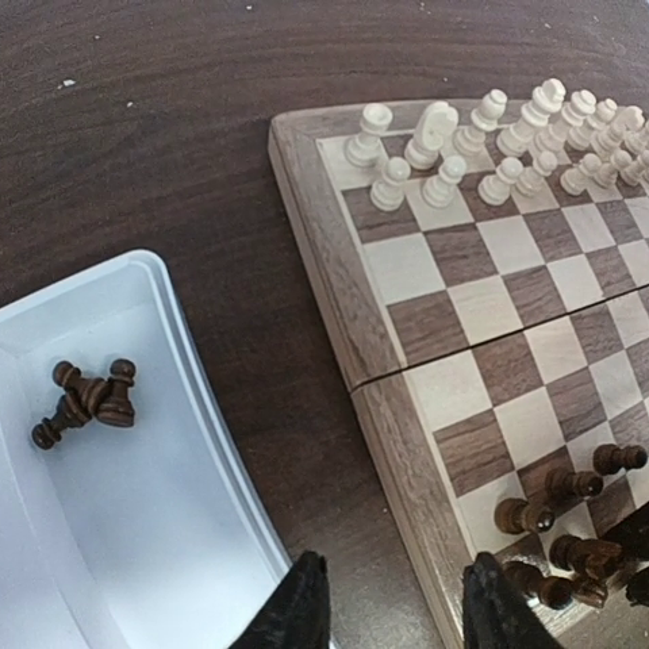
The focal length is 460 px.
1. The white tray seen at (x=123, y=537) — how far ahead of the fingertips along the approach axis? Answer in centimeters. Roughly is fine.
4
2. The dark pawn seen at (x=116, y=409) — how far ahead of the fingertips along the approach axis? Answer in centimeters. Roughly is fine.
7
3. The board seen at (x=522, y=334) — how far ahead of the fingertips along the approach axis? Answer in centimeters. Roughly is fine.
13
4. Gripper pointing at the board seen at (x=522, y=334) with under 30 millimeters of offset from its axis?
No
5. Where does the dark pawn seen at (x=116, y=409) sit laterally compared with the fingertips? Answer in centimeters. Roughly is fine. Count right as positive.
-11
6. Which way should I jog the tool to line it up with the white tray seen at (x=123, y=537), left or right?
left
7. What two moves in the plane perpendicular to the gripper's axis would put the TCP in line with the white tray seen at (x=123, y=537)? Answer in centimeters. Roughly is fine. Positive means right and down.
[-11, 5]
